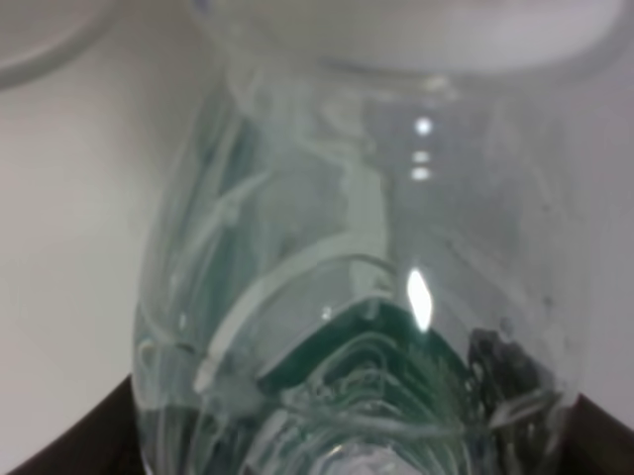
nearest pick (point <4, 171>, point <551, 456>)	point <551, 456>
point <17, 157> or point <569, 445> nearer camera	point <569, 445>
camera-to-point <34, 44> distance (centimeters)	18.3
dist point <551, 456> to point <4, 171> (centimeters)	16.8
